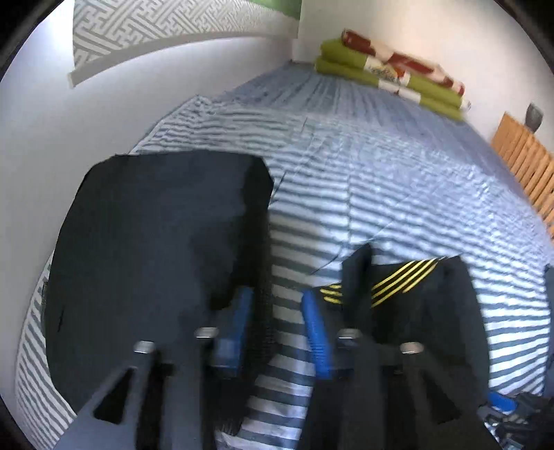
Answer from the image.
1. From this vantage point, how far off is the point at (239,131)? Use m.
0.398 metres.
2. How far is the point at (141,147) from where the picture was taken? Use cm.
32.9 centimetres.
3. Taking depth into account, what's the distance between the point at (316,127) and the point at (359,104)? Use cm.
36.3 centimetres.
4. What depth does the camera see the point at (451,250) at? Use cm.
24.8 centimetres.
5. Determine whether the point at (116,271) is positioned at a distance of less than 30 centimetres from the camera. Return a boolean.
True
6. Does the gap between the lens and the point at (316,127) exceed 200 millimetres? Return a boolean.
True
